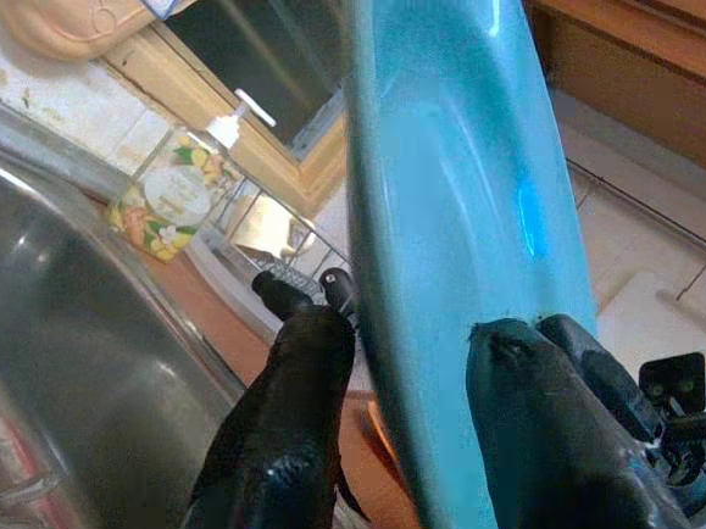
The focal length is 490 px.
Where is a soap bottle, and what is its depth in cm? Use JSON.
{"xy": [166, 195], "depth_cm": 46.4}
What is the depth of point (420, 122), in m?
0.168
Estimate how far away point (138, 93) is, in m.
0.518
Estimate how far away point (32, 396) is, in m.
0.381
